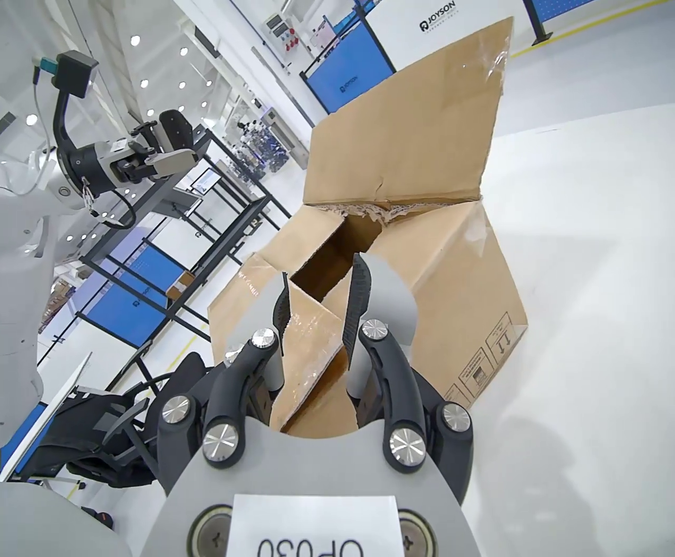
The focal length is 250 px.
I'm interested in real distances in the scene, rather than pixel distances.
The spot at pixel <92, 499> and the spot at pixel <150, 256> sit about 2.8m from each other.
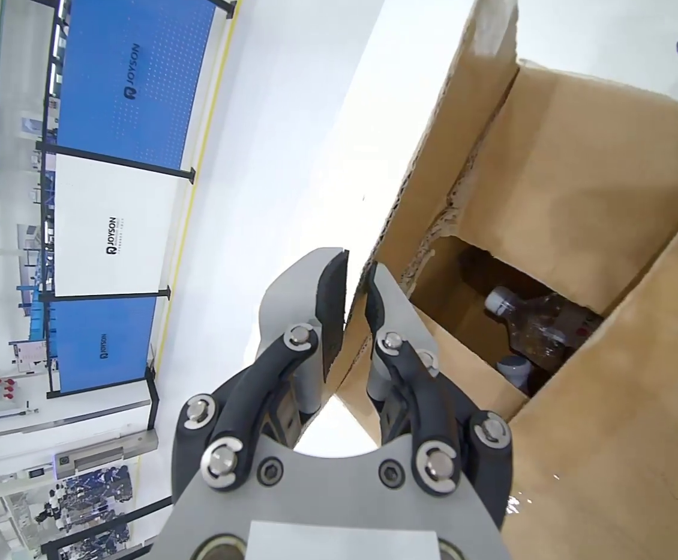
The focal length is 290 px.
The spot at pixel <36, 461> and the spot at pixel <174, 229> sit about 3.1m from each other.
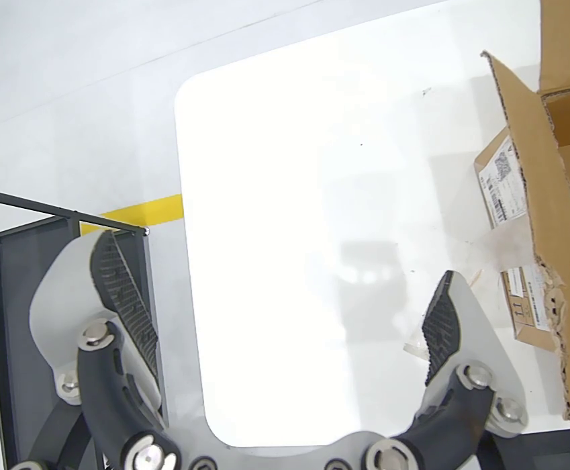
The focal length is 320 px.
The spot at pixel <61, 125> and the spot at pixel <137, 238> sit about 0.7m from each other.
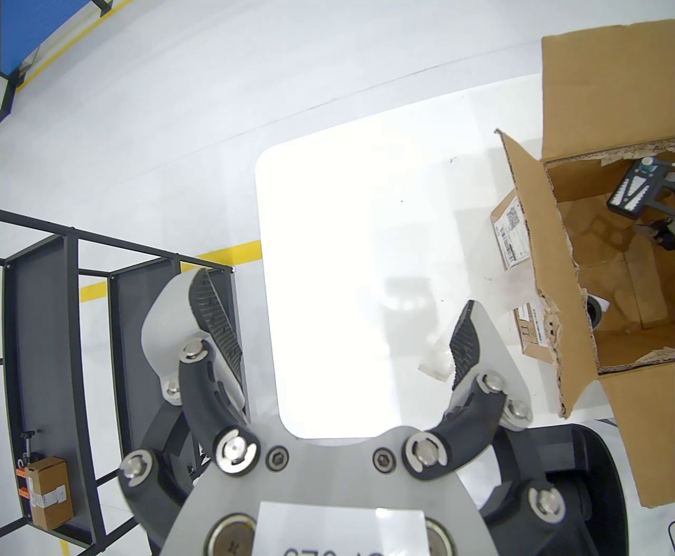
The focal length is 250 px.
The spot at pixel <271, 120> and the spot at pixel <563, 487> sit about 1.8m from each other.
